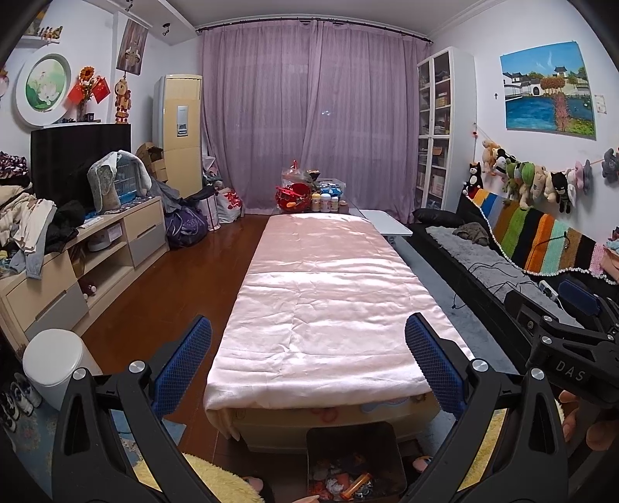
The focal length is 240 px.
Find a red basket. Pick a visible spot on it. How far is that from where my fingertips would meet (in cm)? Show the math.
Where the fingertips would meet: pixel (309, 311), depth ≈ 13.1 cm
Red basket: pixel (300, 192), depth ≈ 142.0 cm
Forward = object depth − fingertip depth = 142.0 − 13.1 = 128.9 cm
Right of the fingertips ≈ -6.2 cm
Down from the fingertips ≈ -37.8 cm
Distance = √(forward² + right² + down²) = √(128.9² + (-6.2)² + (-37.8)²) = 134.5 cm
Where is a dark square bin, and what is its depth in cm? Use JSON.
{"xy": [375, 440], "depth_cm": 37.4}
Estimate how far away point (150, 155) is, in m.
1.725
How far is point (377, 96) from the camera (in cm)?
222.6
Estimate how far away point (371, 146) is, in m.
2.455
